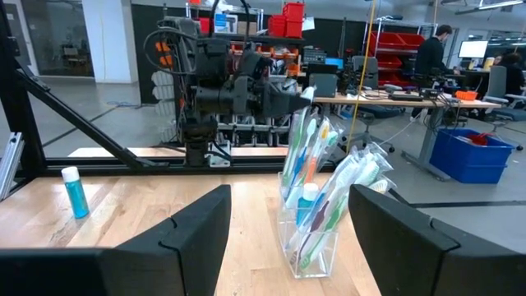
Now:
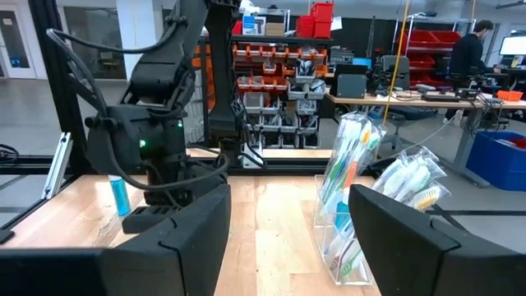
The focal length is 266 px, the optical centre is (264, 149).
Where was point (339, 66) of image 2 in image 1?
[311, 65]
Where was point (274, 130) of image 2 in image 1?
[247, 129]
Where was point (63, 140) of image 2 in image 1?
[13, 140]
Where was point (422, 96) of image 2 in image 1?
[389, 95]
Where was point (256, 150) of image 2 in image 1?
[224, 148]
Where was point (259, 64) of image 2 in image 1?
[231, 62]
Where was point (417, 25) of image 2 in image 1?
[385, 27]
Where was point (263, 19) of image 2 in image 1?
[235, 17]
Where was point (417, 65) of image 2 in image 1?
[385, 65]
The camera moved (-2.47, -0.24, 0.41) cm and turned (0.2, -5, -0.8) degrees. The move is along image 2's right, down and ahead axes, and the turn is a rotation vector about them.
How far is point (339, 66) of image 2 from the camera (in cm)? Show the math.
Same point in image 1: (311, 65)
Lens distortion: small
Corrected for the turn = (311, 65) rotated by (-0.2, 5, 0.8) degrees = (337, 65)
Parallax in x = 337 − 339 = -2 px, too small to triangulate
Depth by eye ≈ 208.8 cm
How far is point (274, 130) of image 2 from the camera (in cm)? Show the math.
Same point in image 1: (247, 129)
Lens distortion: small
Corrected for the turn = (247, 129) rotated by (-0.2, 5, 0.8) degrees = (271, 130)
Parallax in x = 271 − 274 = -3 px, too small to triangulate
Depth by eye ≈ 225.3 cm
